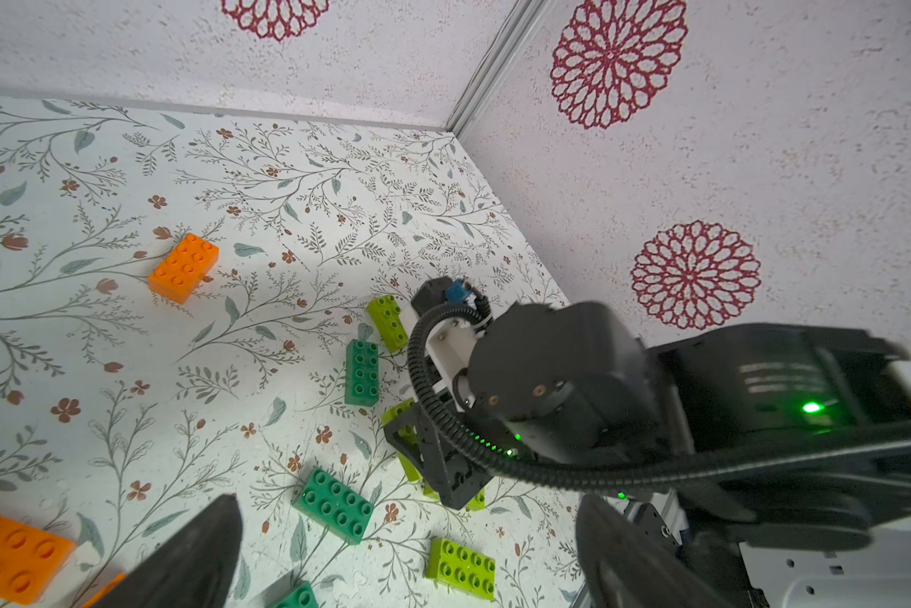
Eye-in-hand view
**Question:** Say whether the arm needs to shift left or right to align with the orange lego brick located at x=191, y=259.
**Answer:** left

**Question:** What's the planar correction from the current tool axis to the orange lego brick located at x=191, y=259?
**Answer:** 21.8 centimeters left, 2.6 centimeters down

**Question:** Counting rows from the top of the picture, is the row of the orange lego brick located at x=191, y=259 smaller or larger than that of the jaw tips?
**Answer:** smaller

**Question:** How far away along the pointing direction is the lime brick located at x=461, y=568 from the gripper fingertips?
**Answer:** 13.0 centimeters

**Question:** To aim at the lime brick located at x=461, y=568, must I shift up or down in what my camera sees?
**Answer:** down

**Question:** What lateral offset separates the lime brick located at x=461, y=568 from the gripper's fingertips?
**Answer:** 4.4 centimeters right

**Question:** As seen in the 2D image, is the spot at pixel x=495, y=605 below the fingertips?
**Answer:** yes

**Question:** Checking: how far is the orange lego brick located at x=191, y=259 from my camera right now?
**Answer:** 34.8 centimeters

